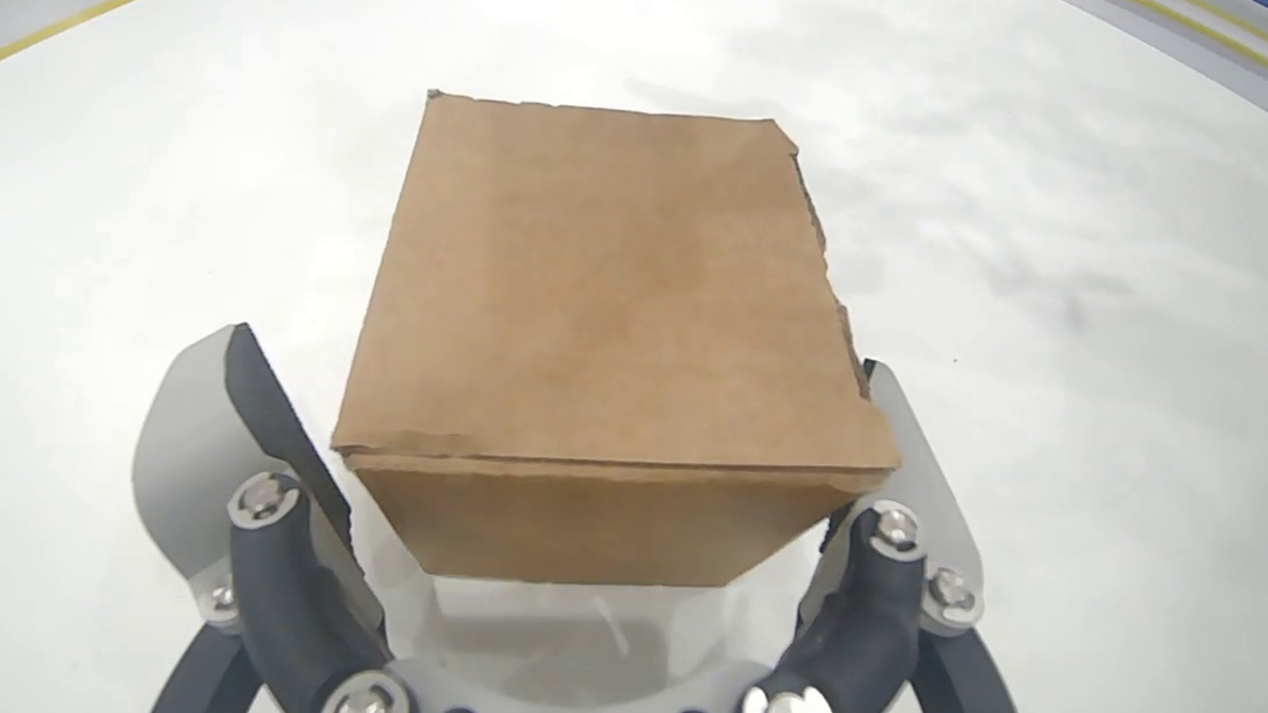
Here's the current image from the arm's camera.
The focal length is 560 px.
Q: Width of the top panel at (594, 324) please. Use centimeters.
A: About 7.9 centimeters.
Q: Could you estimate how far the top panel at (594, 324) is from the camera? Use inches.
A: About 3.6 inches.
